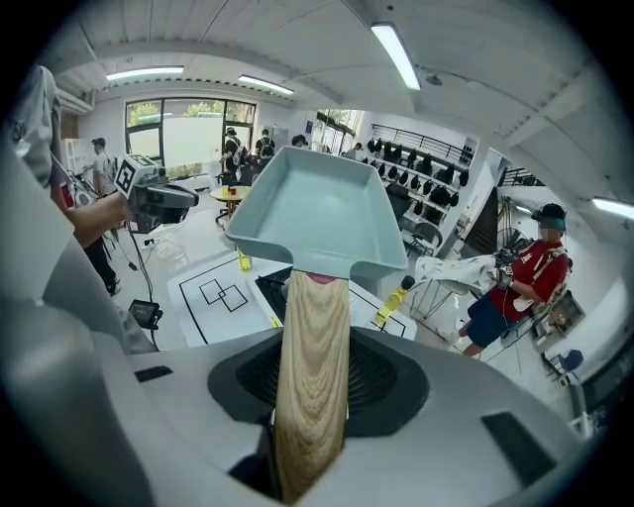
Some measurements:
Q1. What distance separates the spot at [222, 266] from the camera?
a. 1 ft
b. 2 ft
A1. b. 2 ft

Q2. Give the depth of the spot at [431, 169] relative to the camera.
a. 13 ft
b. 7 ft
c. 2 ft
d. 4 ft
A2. b. 7 ft

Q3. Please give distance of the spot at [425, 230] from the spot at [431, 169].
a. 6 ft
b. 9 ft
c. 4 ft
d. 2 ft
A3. c. 4 ft

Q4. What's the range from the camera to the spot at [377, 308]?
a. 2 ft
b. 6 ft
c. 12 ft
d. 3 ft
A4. a. 2 ft

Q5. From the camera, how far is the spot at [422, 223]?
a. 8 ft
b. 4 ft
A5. a. 8 ft

